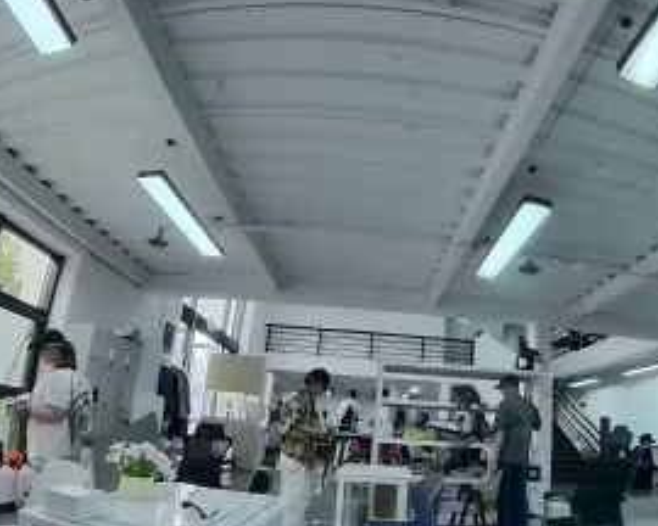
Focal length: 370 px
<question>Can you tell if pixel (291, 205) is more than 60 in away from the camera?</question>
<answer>yes</answer>
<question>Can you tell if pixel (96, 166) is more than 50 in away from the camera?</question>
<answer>yes</answer>
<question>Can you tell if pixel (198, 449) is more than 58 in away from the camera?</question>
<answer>yes</answer>
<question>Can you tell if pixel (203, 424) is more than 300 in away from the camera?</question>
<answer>no</answer>
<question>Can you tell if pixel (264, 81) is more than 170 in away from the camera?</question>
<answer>no</answer>
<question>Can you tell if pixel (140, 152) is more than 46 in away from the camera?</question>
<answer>yes</answer>
